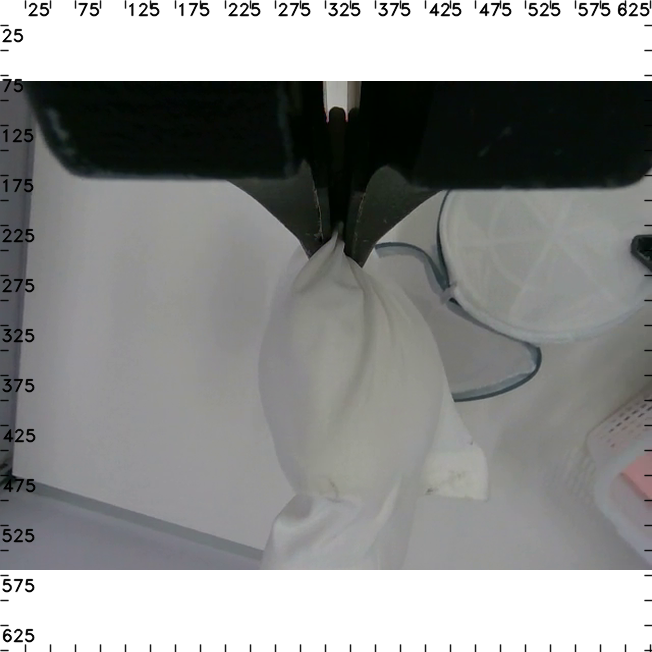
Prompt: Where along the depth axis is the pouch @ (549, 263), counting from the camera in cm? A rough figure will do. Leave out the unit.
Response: 29

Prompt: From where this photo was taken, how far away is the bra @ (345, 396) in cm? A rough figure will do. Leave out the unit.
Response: 12

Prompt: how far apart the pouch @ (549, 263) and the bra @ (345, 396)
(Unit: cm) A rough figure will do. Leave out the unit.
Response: 24

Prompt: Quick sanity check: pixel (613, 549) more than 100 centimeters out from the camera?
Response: no

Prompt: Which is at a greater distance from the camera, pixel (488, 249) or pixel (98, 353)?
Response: pixel (98, 353)

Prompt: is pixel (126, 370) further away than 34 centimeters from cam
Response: yes

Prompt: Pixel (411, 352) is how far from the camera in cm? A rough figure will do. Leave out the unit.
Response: 14

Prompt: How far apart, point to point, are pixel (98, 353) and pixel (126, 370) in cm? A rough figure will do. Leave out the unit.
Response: 4

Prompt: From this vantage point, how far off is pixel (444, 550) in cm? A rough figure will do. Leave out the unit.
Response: 53

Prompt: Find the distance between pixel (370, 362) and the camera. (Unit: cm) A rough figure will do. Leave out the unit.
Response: 13

